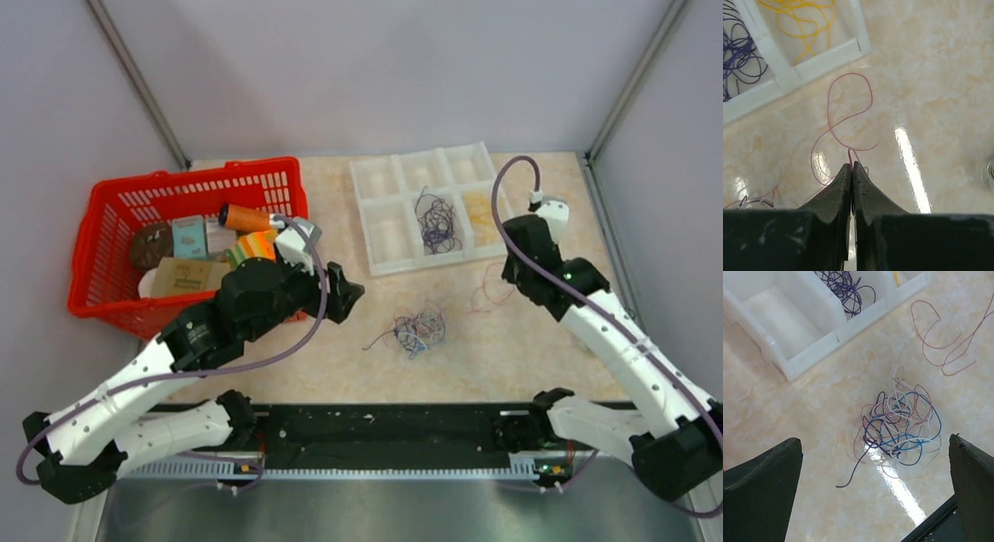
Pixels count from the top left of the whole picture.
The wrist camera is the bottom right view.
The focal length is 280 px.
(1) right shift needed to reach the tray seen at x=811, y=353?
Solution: No
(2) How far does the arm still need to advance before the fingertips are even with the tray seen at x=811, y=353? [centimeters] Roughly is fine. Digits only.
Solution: 26
